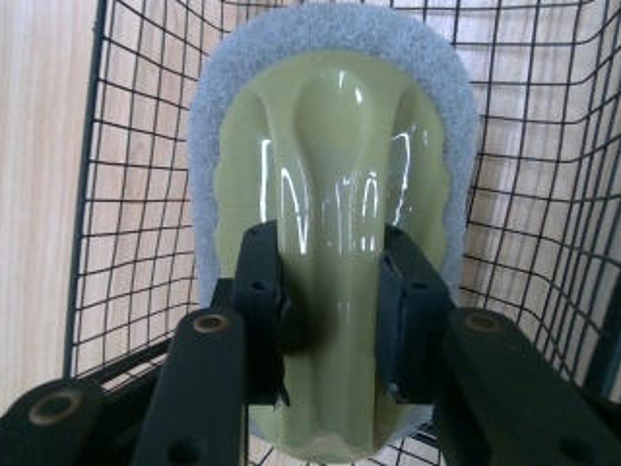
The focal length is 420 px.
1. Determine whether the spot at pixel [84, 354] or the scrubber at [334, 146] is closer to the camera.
Should be the scrubber at [334, 146].
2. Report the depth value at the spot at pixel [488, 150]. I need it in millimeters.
That's 161 mm.
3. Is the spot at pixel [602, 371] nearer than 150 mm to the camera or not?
yes
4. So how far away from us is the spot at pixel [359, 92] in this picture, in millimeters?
89 mm or so.
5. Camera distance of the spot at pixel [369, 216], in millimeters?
About 87 mm.
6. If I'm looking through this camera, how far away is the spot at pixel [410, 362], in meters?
It's about 0.080 m away.
